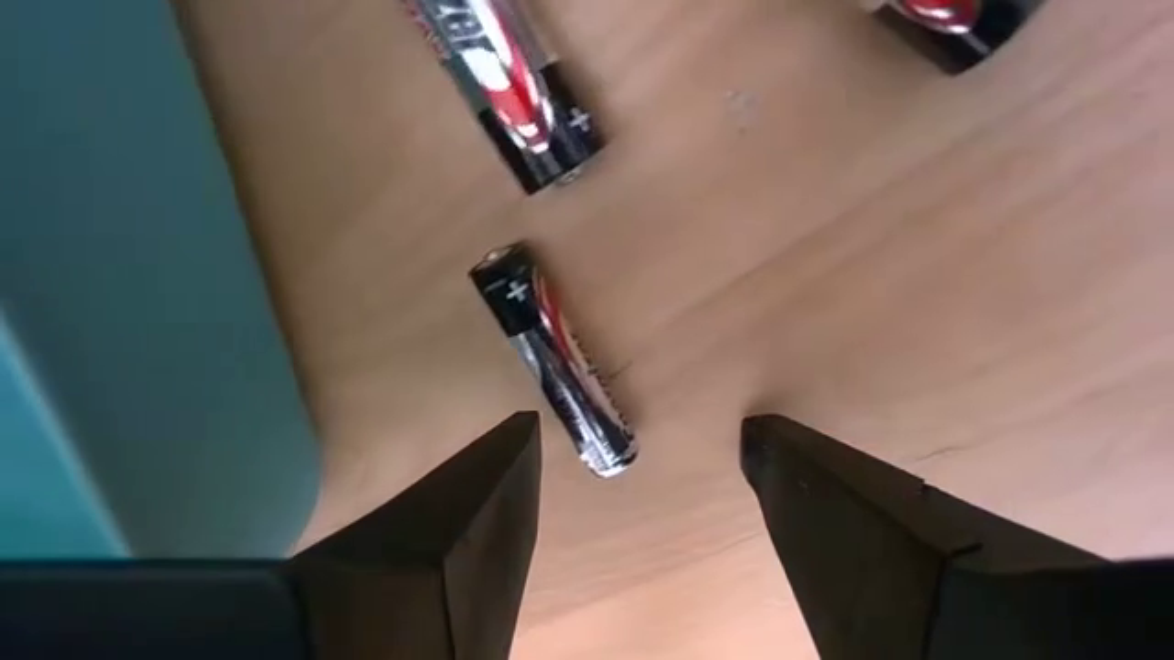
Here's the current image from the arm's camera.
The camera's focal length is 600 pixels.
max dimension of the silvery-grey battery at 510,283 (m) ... 0.043
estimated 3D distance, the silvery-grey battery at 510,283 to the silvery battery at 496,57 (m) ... 0.033
